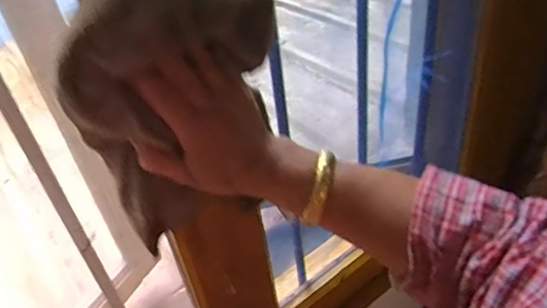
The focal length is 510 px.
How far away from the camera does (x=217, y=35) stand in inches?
13.57

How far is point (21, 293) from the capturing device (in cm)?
93.5

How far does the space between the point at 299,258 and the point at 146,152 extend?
38.5 centimetres

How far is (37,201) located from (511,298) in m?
1.001

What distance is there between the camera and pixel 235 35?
0.346 meters

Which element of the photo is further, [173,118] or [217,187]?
[217,187]

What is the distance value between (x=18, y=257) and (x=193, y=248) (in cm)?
67.1

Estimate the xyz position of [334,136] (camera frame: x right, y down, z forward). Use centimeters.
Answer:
(13.1, -3.7, 109.2)

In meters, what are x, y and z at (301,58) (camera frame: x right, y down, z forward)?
(0.076, -0.262, 1.377)

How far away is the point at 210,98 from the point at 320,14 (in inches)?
51.11

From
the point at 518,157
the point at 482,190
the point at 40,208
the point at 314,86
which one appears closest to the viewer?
the point at 482,190

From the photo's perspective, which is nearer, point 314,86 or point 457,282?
point 457,282

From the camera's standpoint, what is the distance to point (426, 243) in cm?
37.0

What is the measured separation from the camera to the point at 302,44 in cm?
144.3

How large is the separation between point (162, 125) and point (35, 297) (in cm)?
72.3

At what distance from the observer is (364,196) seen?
39.8cm

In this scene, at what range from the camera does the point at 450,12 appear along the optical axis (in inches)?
26.62

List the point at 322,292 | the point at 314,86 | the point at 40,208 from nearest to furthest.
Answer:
the point at 322,292 → the point at 40,208 → the point at 314,86

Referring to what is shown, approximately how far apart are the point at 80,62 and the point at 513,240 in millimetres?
302

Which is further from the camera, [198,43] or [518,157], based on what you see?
[518,157]

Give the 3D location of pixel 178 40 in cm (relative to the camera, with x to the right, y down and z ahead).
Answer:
(-6.4, -7.6, 33.7)

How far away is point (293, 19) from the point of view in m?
1.566

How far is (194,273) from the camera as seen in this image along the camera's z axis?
0.519 metres
